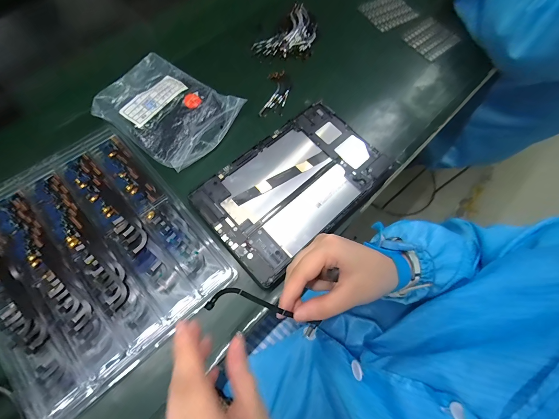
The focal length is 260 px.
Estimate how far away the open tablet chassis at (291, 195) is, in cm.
33.5
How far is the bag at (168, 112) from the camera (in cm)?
37.0
